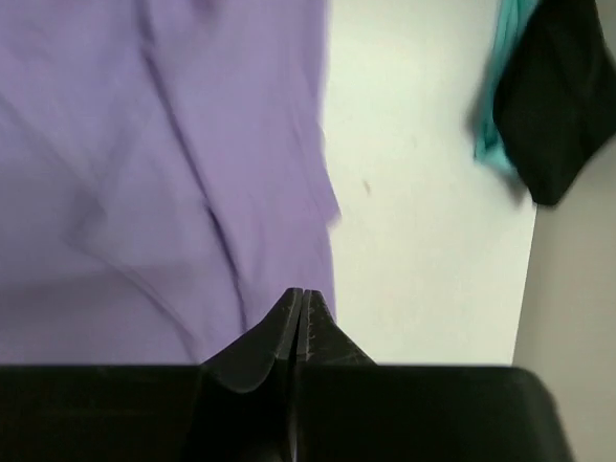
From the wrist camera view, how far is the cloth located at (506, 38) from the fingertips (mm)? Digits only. 434
